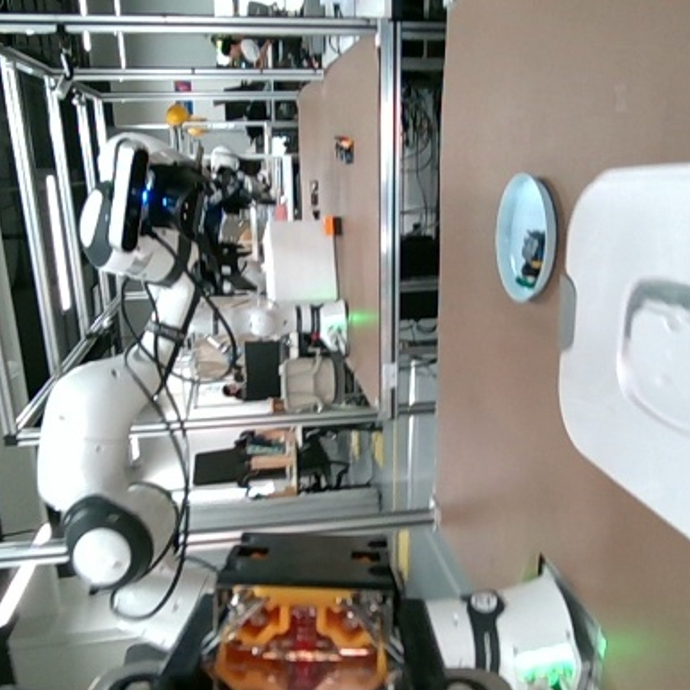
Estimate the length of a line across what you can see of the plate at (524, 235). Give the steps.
Actual size: about 18.3 cm
Edge pixels: (526, 174), (526, 301)
Size in the image = 301 - 174 = 127 px
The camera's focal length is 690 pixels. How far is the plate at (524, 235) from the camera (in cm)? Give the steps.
Distance = focal length * actual size / size in the image = 690 * 18.3 / 127 = 99.4 cm
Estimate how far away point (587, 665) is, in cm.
92.6
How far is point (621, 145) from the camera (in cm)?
77.7
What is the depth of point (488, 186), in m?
1.185
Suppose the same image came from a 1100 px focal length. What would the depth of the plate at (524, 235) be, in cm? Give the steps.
Distance = focal length * actual size / size in the image = 1100 * 18.3 / 127 = 158.5 cm
